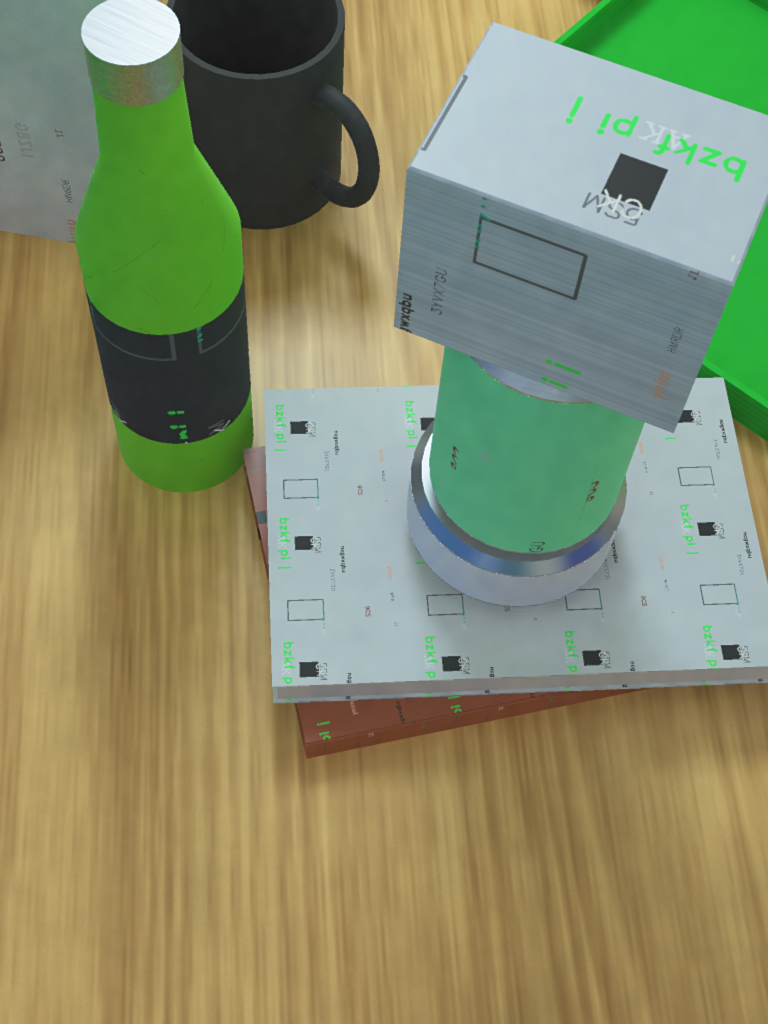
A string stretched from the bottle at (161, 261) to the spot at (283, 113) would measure 6.6 in.
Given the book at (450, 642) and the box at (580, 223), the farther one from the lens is the book.
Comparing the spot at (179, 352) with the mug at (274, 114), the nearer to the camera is the spot at (179, 352).
